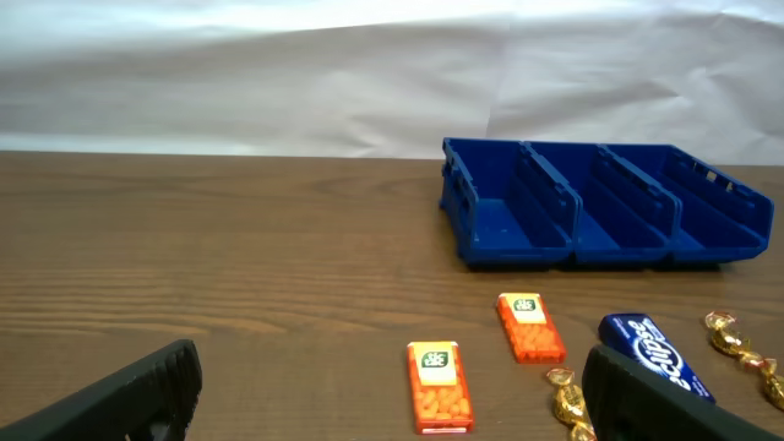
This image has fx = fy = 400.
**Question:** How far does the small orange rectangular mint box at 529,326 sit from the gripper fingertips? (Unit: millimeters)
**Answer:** Approximately 257 millimeters

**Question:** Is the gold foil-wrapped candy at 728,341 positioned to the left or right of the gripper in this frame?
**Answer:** Right

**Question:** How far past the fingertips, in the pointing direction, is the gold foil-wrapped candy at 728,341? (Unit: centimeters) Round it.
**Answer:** Approximately 18 centimeters

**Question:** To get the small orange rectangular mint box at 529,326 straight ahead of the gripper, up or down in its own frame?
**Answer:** Down

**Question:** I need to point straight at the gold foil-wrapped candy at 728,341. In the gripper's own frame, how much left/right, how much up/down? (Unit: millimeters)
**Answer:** Right 263 millimeters, down 151 millimeters

